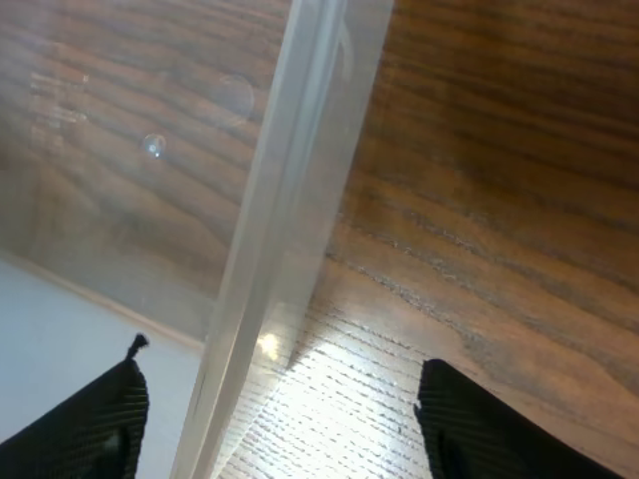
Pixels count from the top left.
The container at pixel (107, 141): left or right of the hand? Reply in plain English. Going by the photo, left.
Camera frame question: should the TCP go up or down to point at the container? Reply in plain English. In the picture, up.
